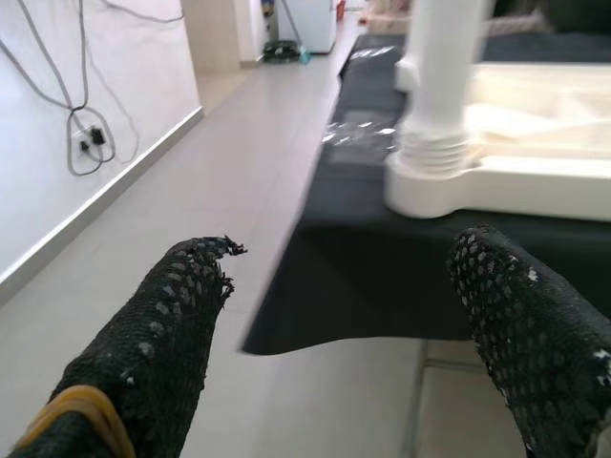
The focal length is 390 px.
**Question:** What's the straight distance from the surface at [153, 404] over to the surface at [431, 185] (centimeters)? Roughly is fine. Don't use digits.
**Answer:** Twenty-one centimetres

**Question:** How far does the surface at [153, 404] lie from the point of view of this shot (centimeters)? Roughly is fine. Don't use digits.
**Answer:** Six centimetres

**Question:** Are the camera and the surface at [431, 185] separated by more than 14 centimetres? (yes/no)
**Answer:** Yes

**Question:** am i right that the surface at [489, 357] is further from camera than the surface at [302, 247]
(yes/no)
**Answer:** No

